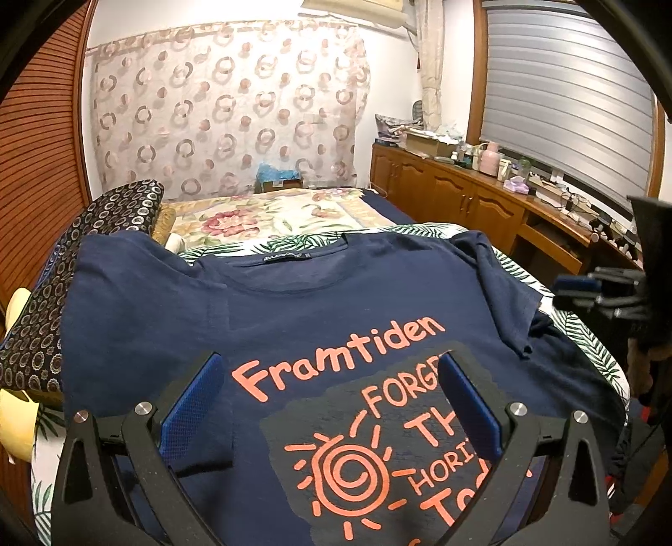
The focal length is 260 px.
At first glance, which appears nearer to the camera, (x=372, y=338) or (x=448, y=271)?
(x=372, y=338)

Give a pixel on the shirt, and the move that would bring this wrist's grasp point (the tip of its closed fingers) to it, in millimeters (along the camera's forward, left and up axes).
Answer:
(319, 303), offset (125, 10, 15)

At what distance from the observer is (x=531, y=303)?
26.5 centimetres

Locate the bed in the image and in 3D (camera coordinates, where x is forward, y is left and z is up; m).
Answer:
[269, 219], at (1.091, 0.265, 0.278)

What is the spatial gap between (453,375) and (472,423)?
23 mm

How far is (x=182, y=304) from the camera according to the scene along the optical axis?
208mm

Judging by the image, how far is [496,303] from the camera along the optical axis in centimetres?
27.4

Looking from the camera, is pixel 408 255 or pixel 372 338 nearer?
pixel 372 338

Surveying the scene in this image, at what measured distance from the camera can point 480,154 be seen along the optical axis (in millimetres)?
1420

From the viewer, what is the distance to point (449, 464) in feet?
0.419

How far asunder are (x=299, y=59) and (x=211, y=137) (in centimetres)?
89.6

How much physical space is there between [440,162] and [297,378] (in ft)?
5.821

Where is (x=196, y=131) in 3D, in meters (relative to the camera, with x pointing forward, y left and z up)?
(1.469, 0.971, 1.096)

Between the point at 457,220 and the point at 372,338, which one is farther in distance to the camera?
the point at 457,220

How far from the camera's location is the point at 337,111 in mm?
1748

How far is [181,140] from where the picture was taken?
4.781 ft

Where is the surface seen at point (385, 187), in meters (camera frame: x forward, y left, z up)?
(2.061, -0.469, 0.804)

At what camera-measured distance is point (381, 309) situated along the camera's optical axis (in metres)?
0.257

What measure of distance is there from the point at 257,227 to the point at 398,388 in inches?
37.91
